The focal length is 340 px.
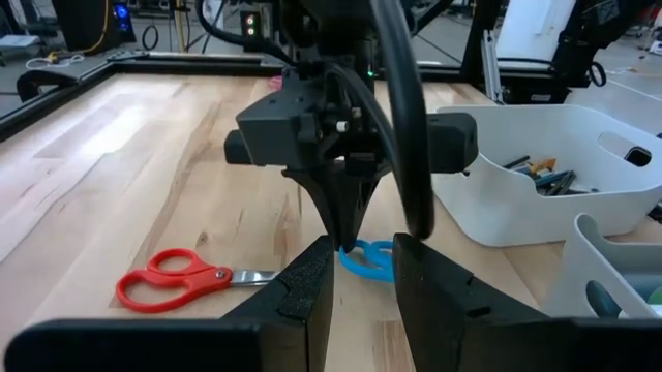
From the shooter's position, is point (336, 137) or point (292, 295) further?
point (336, 137)

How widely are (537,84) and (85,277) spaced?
0.83m

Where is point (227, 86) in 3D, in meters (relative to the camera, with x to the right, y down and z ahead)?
(-0.200, -0.194, 0.625)

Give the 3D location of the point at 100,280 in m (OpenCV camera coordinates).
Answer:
(-0.170, 0.066, 0.241)

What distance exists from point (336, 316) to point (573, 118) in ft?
1.13

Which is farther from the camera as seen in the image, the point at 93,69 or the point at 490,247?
the point at 93,69

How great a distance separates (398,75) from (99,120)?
1.780 ft

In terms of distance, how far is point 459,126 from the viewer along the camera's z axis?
18.3 cm

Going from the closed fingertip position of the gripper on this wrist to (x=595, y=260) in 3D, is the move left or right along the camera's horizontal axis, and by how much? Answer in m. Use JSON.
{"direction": "right", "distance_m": 0.132}

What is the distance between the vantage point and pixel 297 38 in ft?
0.69

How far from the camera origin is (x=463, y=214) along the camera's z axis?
30.0 cm

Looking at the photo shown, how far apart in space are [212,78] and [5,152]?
0.36m

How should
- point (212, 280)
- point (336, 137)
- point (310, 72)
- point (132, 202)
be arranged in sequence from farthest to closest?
1. point (132, 202)
2. point (212, 280)
3. point (310, 72)
4. point (336, 137)

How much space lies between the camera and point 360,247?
11.04 inches

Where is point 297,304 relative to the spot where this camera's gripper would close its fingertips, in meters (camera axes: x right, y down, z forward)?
(-0.017, 0.002, -0.047)

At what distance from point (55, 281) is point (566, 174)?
484 millimetres

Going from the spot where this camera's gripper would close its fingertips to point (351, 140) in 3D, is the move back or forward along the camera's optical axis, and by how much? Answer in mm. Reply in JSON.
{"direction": "forward", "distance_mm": 93}

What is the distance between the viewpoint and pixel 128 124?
468 millimetres

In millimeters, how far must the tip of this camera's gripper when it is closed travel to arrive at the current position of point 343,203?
127

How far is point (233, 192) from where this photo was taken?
34.1 centimetres

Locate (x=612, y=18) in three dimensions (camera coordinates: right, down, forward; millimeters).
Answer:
(539, -332, 641)

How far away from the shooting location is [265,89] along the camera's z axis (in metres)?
0.62

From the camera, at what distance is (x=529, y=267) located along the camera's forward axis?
0.28 m

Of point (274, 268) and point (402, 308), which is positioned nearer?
point (402, 308)

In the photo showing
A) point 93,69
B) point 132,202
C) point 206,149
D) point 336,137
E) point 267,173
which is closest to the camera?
point 336,137

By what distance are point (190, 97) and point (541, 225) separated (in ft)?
1.78

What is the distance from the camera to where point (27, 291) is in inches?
9.09
